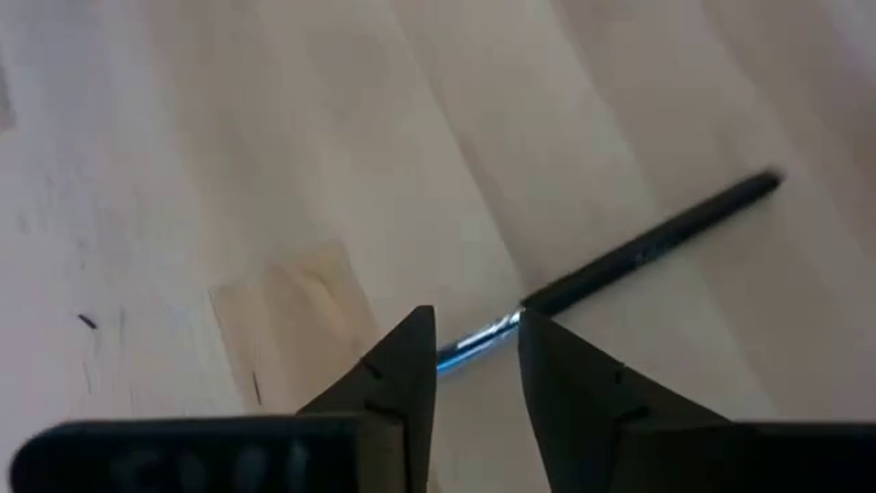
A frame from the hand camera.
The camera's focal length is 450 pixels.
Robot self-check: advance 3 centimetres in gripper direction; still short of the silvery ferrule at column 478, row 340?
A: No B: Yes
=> A
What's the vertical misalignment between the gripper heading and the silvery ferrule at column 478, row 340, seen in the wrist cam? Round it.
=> Down 1 centimetre.
